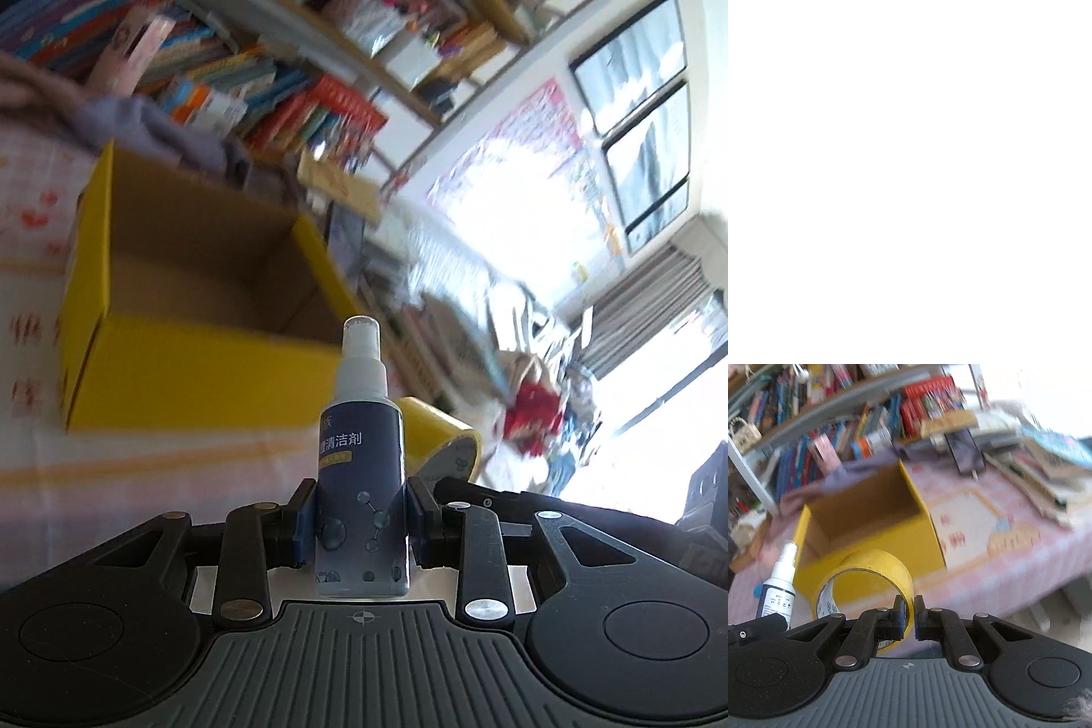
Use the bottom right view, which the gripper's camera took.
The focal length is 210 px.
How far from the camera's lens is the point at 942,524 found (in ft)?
1.411

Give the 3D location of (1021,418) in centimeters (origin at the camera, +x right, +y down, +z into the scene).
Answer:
(54.3, -62.3, 77.4)

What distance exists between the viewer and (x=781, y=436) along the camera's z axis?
0.765 meters

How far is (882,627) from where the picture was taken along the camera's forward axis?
3.56 inches

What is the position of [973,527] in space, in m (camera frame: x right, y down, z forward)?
(0.125, -0.036, 0.396)

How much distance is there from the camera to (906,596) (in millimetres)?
124

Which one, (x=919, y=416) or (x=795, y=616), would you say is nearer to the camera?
(x=795, y=616)

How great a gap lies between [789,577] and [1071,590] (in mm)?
1093

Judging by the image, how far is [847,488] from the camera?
0.440 metres

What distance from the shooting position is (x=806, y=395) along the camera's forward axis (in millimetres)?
561

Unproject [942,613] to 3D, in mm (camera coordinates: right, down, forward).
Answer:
(15, 31, 93)

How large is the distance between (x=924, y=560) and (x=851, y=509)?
244mm

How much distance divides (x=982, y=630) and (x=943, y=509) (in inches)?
15.97

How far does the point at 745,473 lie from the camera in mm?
594

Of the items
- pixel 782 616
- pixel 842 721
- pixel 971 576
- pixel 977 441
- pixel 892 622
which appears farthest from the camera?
pixel 977 441

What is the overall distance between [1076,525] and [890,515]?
421 millimetres

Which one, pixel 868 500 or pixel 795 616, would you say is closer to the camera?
pixel 795 616

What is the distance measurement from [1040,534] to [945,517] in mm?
203

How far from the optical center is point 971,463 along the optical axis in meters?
0.509

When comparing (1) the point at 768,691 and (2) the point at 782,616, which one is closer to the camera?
(1) the point at 768,691

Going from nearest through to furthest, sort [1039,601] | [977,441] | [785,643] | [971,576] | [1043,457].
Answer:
1. [785,643]
2. [971,576]
3. [1043,457]
4. [977,441]
5. [1039,601]

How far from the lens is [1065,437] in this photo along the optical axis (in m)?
0.368

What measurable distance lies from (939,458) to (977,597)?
485 millimetres
